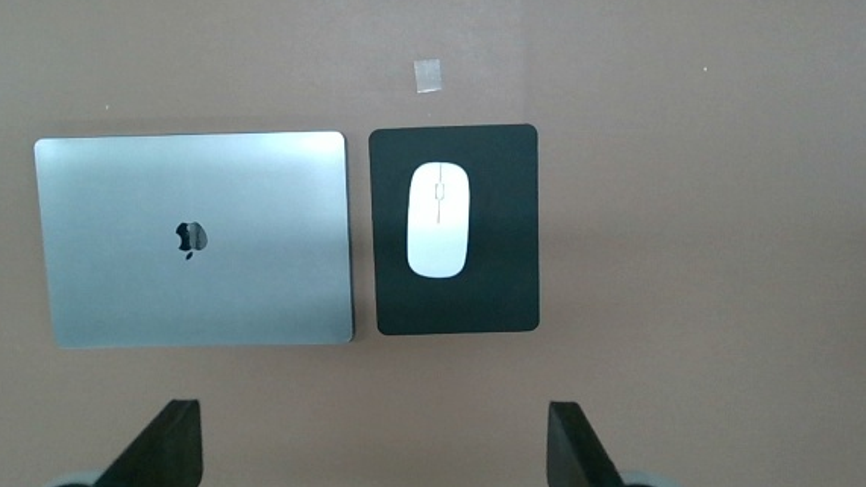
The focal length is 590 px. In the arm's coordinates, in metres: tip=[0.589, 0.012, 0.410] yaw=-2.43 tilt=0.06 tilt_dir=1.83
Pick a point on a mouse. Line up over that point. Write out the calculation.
Mouse: at (439, 222)
Where the gripper would land: (414, 195)
Error right in the image: about 0.024 m
Error up in the image: about -0.027 m
Image right, in the arm's axes = (cos(yaw), sin(yaw)) = (cos(-2.43), sin(-2.43)) = (-0.757, -0.653)
Image up, in the arm's axes = (-sin(yaw), cos(yaw)) = (0.653, -0.757)
Move = error right * image right + error up * image up = 0.024 * (-0.757, -0.653) + (-0.027) * (0.653, -0.757) = (-0.036, 0.005) m
New position = tip + move = (0.589, 0.012) + (-0.036, 0.005) = (0.553, 0.017) m
Distance to move = sqrt((-0.036)^2 + 0.005^2) = 0.036 m
Lined up before the move (within 0.02 m)? 0.036 >= 0.02, so no
